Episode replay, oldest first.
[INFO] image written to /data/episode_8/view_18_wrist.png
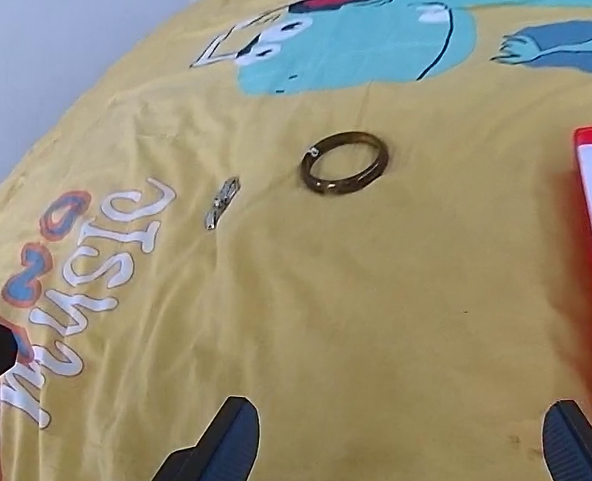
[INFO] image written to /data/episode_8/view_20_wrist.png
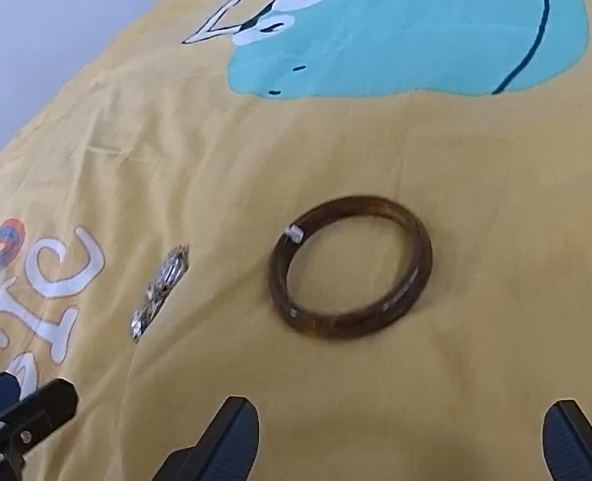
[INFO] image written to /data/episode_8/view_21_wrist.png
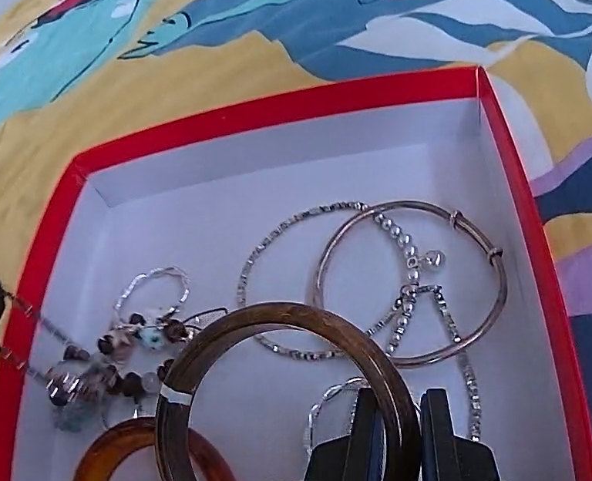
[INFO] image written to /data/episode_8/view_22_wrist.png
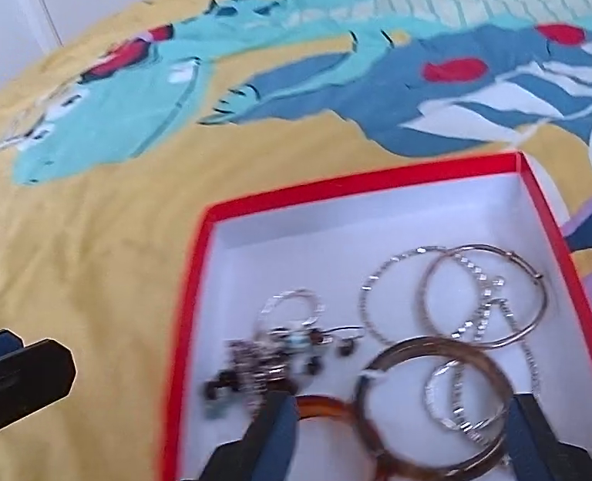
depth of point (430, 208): 29 cm
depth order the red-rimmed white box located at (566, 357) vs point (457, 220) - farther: point (457, 220)
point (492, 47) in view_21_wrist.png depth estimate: 23 cm
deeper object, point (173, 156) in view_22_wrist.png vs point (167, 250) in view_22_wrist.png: point (173, 156) in view_22_wrist.png
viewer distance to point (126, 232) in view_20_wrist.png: 32 cm
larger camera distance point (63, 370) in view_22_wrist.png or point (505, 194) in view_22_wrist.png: point (505, 194) in view_22_wrist.png
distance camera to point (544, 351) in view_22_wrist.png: 21 cm
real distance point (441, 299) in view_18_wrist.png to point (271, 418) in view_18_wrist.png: 13 cm
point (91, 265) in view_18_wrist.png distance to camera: 45 cm
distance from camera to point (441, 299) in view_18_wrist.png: 28 cm
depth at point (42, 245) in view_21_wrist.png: 20 cm
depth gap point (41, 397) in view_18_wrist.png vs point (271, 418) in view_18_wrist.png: 8 cm
